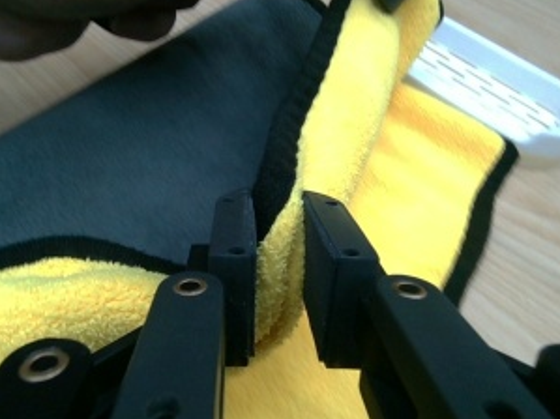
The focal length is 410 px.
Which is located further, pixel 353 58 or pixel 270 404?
pixel 353 58

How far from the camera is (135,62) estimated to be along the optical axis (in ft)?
0.680

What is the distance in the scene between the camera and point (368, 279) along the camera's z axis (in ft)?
0.252

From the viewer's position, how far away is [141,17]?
157 mm

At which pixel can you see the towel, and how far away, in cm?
[130, 165], 17.2 cm

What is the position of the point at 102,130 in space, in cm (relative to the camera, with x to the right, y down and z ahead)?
(-8.1, -3.6, 17.9)

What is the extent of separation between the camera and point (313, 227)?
9.1 centimetres

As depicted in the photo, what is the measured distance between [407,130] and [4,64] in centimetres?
22.4

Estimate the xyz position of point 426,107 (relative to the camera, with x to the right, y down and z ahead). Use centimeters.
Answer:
(8.0, -5.6, 23.3)

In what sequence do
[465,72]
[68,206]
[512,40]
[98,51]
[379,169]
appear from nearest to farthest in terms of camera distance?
1. [68,206]
2. [379,169]
3. [98,51]
4. [465,72]
5. [512,40]

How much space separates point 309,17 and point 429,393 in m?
0.238

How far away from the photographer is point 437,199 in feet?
0.672

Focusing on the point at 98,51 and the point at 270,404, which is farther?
the point at 98,51

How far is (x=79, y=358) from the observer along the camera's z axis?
55 mm

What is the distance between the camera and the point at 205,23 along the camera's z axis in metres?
0.231

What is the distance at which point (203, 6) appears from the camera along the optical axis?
28.2cm

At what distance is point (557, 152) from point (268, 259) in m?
0.211

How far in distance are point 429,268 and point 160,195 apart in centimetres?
11.9
